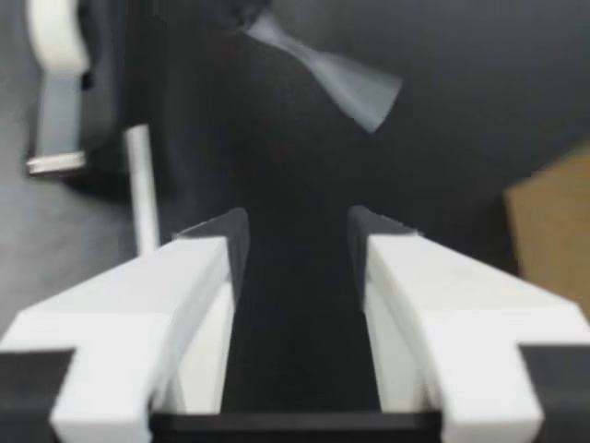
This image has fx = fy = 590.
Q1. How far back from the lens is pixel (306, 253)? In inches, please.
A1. Approx. 14.0 inches.

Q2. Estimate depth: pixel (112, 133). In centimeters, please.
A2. Approx. 32.0 centimeters.

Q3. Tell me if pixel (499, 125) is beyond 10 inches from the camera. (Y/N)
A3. Y.

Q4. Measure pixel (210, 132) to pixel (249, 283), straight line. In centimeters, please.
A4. Approx. 9.7 centimeters.

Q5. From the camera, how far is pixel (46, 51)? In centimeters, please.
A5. Approx. 31.7 centimeters.

